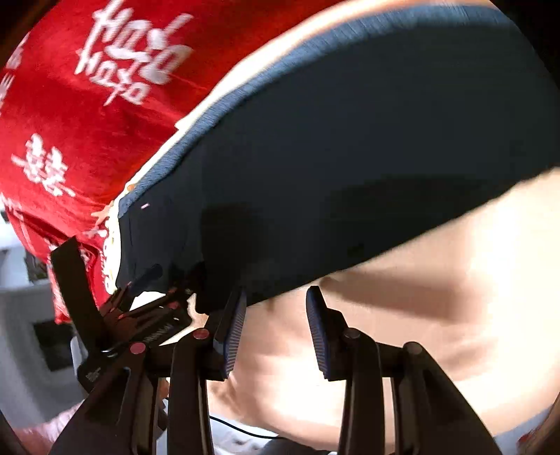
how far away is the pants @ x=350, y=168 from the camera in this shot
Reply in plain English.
The distance between the camera and the pants @ x=350, y=168 comes out to 15.7 centimeters.
